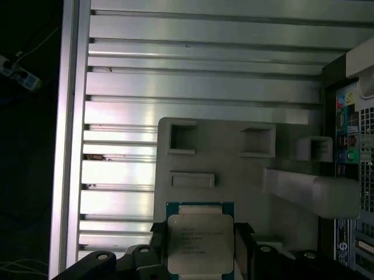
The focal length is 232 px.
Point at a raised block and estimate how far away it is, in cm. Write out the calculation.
Position in the image: (192, 179)
Endpoints: (170, 178), (214, 181)
Apparent size = sqrt((214 - 170)^2 + (181 - 178)^2) = 44 px
Physical size: about 5.5 cm
Depth = focal length * physical size / apparent size = 232 * 5.5 / 44 = 29.0 cm
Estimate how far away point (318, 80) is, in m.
0.319
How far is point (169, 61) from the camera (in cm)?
31.5
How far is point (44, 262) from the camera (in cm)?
109.7
